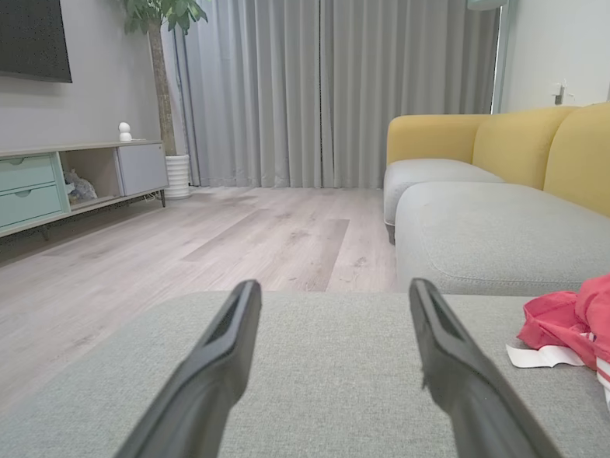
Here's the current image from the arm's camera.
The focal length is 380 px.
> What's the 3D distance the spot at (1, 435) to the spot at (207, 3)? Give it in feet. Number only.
13.3
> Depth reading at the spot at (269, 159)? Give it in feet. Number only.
12.6
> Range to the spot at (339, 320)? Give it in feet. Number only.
1.3
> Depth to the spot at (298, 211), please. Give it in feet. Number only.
9.0
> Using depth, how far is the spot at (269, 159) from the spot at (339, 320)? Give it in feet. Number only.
11.6
